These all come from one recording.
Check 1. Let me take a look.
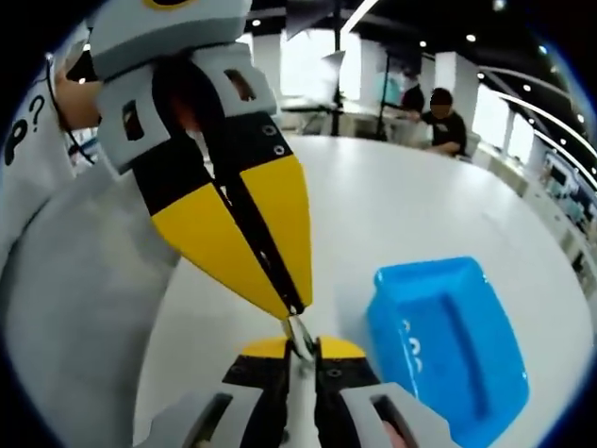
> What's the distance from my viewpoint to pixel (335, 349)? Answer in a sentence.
The z-distance from the camera to pixel (335, 349) is 8.4 centimetres.
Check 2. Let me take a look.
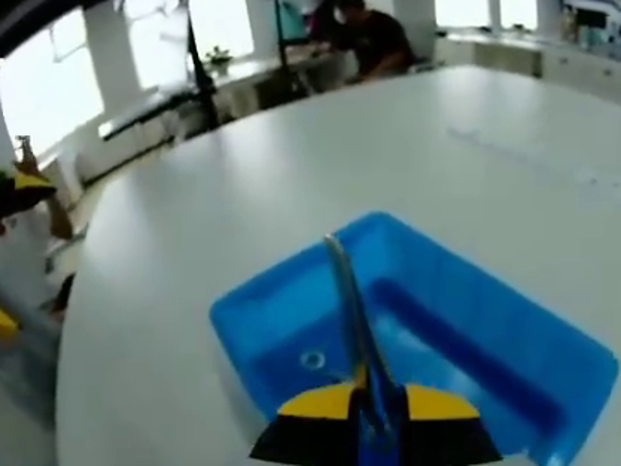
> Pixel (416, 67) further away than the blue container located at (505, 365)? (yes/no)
yes
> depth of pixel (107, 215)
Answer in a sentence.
Seen from the camera, pixel (107, 215) lies at a depth of 47.4 centimetres.
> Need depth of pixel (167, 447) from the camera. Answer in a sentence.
In camera coordinates, pixel (167, 447) has a depth of 15.3 centimetres.
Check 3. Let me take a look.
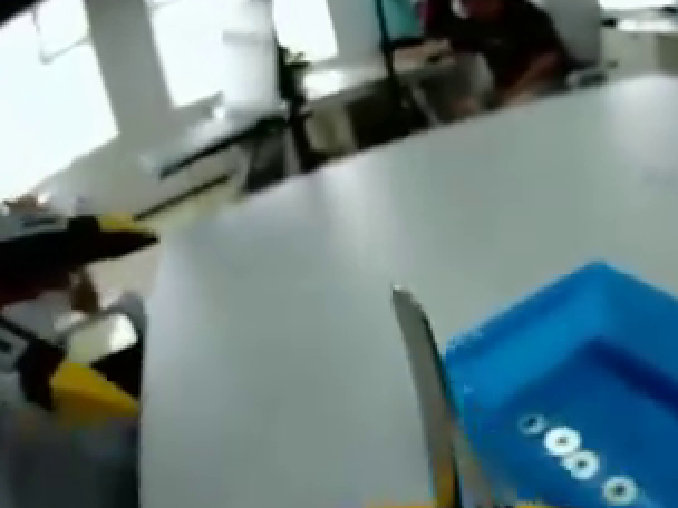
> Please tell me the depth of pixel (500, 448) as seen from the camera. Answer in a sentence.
Seen from the camera, pixel (500, 448) lies at a depth of 20.2 centimetres.
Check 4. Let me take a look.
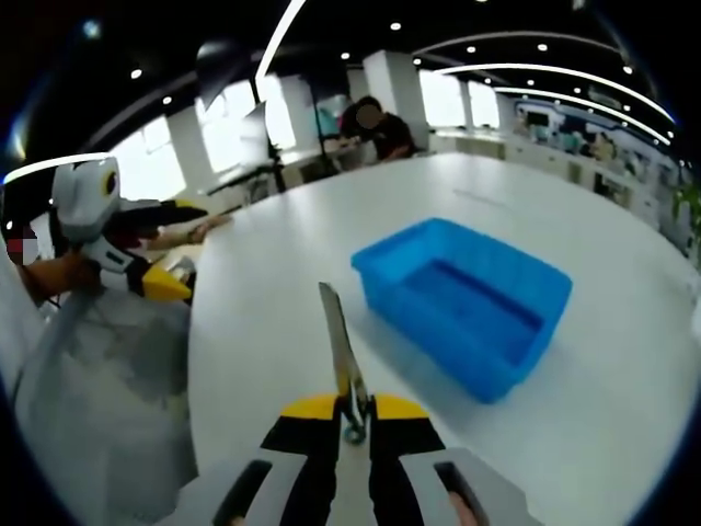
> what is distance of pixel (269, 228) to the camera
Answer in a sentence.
Pixel (269, 228) has a depth from the camera of 46.6 centimetres.
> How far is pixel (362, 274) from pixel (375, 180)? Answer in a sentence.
A string stretched from pixel (362, 274) to pixel (375, 180) would measure 52.6 centimetres.
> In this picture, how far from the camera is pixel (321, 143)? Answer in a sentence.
Pixel (321, 143) sits 162.5 centimetres from the camera.
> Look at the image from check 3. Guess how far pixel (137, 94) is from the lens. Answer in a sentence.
Pixel (137, 94) appears at a camera distance of 385.1 centimetres.
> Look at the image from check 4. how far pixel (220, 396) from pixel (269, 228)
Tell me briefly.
Straight-line distance, pixel (220, 396) to pixel (269, 228): 37.3 centimetres.
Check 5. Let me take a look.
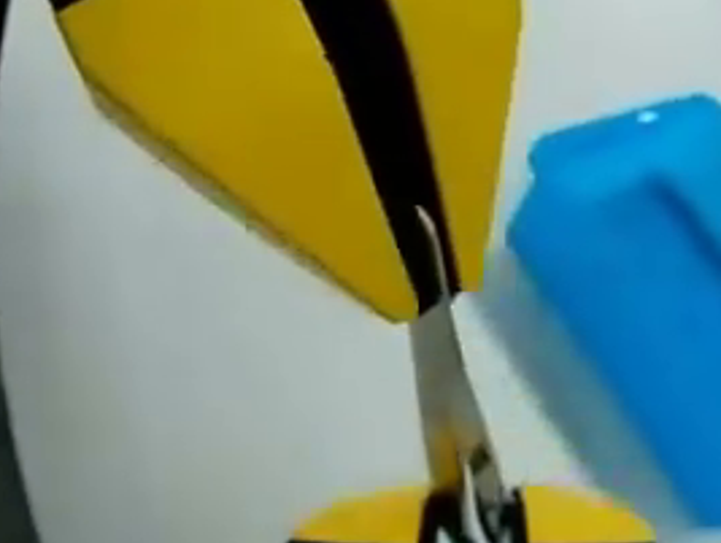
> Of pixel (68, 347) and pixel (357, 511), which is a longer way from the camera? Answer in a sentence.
Seen from the camera, of pixel (68, 347) and pixel (357, 511) the further one is pixel (68, 347).
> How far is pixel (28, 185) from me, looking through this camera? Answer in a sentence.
The camera's distance to pixel (28, 185) comes out to 22.0 centimetres.
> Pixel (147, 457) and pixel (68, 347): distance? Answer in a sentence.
Pixel (147, 457) and pixel (68, 347) are 5.0 centimetres apart.
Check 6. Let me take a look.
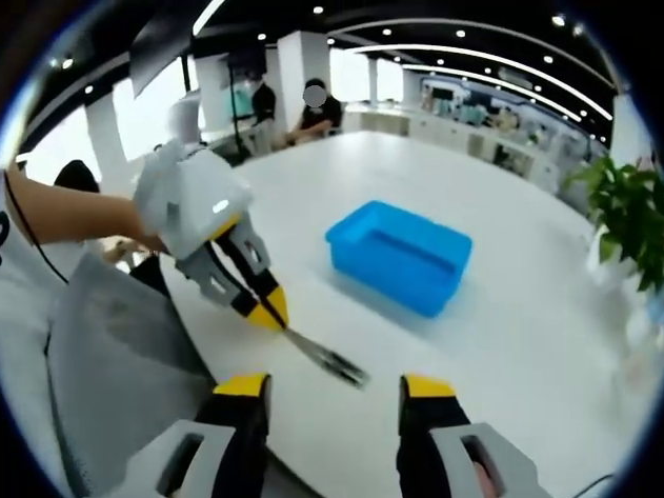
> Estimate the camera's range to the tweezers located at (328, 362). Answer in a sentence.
The tweezers located at (328, 362) lie at roughly 20.6 centimetres from the camera.
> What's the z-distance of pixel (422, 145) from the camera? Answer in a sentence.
From the viewpoint of this photo, pixel (422, 145) is 89.9 centimetres away.
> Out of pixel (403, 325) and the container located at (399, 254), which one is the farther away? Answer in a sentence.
Checking pixel (403, 325) against the container located at (399, 254), the farther from the camera turns out to be the container located at (399, 254).
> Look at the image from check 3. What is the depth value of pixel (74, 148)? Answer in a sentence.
From where the picture was taken, pixel (74, 148) is about 385.4 centimetres away.
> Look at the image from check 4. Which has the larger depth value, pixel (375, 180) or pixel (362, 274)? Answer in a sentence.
For pixel (375, 180) versus pixel (362, 274), the deeper object is pixel (375, 180).
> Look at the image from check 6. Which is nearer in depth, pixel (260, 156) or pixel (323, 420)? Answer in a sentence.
Comparing pixel (260, 156) with pixel (323, 420), the nearer to the camera is pixel (323, 420).
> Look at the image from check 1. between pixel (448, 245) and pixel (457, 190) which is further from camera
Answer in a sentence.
Given pixel (448, 245) and pixel (457, 190), the farther one from the lens is pixel (457, 190).
